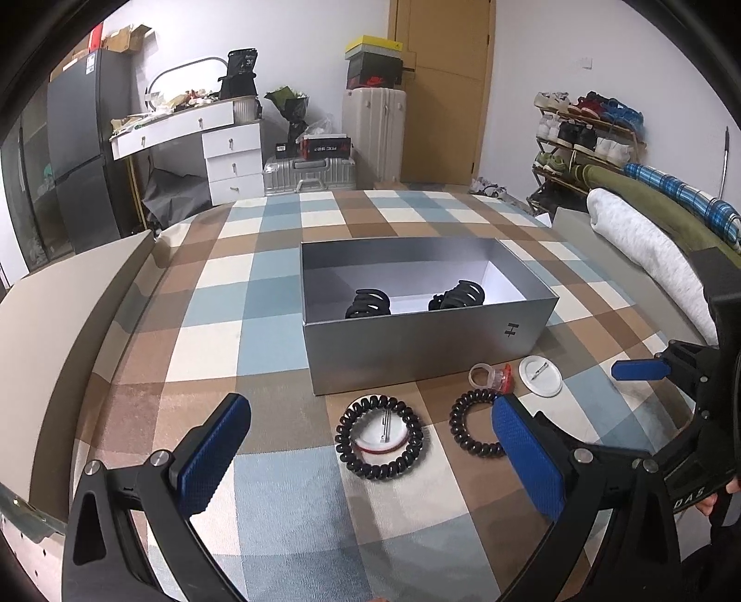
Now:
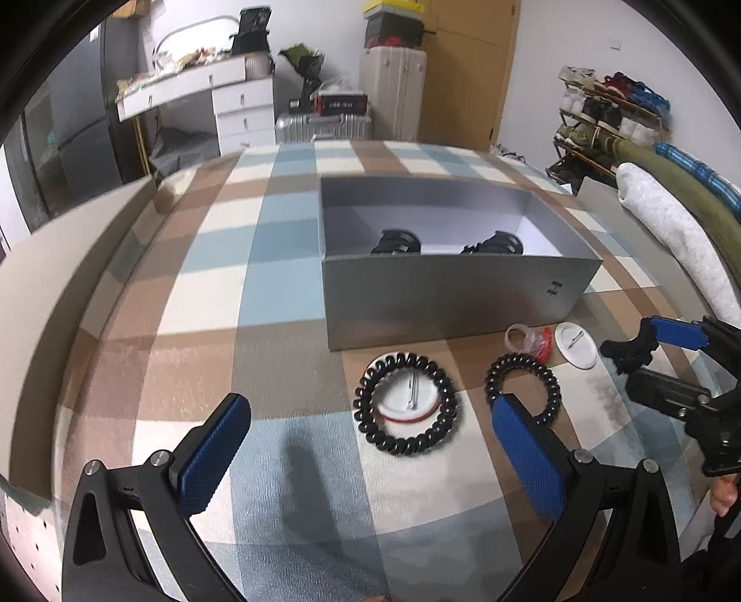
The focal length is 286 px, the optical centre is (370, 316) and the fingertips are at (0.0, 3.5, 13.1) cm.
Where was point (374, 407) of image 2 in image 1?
[352, 441]
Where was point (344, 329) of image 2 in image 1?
[326, 378]
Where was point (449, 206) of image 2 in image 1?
[419, 260]
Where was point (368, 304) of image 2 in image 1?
[345, 357]
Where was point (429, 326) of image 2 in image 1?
[400, 371]
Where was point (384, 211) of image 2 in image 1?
[359, 269]
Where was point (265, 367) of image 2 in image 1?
[261, 410]
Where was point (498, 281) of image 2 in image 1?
[458, 330]
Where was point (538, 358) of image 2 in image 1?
[500, 391]
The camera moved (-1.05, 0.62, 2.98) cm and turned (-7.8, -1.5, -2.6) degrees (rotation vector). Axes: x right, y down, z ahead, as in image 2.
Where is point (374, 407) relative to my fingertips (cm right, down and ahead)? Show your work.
In image 1: (352, 441)
Lens distortion: too large to triangulate
Estimated depth ≈ 13.6 cm
Right of the camera ≈ 0.2 cm
Down from the camera ≈ 4.5 cm
Offset = (right, down, depth) - fingertips = (0.2, 4.5, 13.6) - (0.0, 3.5, 13.1) = (0.2, 1.0, 0.5) cm
Between the fingers? maybe
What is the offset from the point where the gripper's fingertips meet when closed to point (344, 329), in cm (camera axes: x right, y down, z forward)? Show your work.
In image 1: (326, 378)
Lens distortion: too large to triangulate
Estimated depth ≈ 14.8 cm
Right of the camera = (x - centre x) × depth / focal length = (344 - 370) × 14.8 / 286 = -1.3 cm
Down from the camera = (y - centre y) × depth / focal length = (329 - 316) × 14.8 / 286 = 0.7 cm
Offset = (right, down, depth) - fingertips = (-1.3, 0.7, 14.8) - (0.0, 3.5, 13.1) = (-1.3, -2.8, 1.7) cm
Between the fingers? no
